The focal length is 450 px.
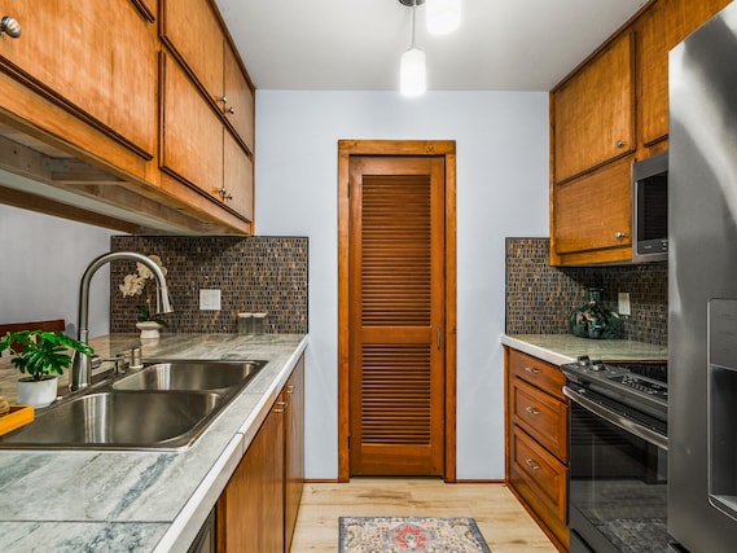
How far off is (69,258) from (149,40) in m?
0.93

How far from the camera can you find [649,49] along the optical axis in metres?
1.94

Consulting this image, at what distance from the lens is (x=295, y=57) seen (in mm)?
2328

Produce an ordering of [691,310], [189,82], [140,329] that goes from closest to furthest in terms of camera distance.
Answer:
[691,310], [189,82], [140,329]

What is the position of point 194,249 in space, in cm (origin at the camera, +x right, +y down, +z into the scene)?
(-105, -16, 268)

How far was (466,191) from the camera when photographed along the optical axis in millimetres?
2792

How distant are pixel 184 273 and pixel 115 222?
54 centimetres

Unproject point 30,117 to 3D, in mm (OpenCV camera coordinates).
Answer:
(-597, -281, 769)

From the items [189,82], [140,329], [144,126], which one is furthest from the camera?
[140,329]

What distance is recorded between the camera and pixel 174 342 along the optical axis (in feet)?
7.43

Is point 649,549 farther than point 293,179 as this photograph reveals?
No

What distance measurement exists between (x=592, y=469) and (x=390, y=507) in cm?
115

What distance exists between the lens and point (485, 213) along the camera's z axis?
280 cm

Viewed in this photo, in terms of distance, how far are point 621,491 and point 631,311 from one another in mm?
1363

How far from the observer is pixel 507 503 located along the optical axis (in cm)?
251

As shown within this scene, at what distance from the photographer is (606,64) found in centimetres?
222

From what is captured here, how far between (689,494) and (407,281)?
6.37ft

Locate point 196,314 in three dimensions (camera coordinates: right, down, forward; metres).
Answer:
(-1.04, 0.23, 2.67)

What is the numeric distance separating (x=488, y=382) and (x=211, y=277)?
71.5 inches

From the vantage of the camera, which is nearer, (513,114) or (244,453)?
(244,453)

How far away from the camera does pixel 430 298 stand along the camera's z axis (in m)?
2.79

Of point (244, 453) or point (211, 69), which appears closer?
point (244, 453)

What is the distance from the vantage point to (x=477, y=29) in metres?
2.07
